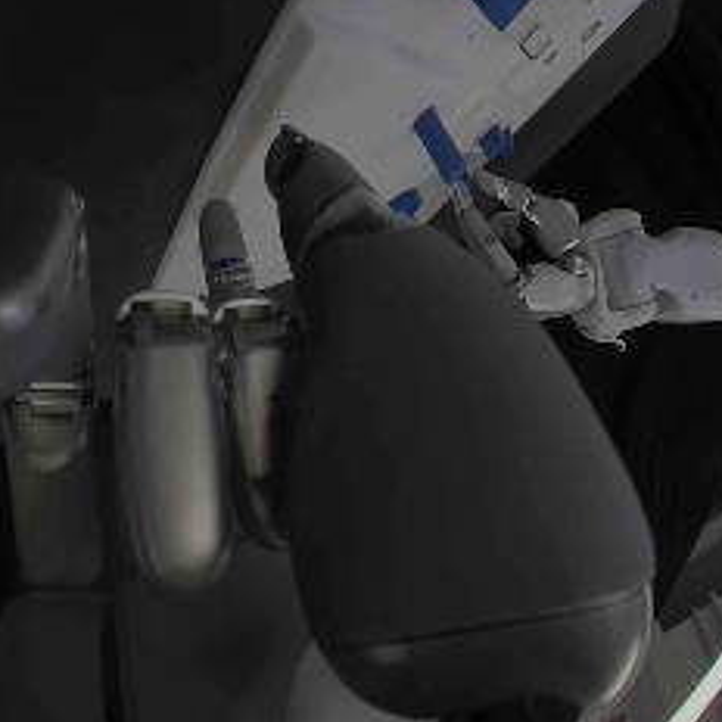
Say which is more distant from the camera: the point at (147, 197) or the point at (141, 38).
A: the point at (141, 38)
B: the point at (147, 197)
B

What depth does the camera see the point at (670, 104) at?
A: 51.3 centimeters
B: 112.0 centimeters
B

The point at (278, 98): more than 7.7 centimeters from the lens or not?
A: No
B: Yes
B

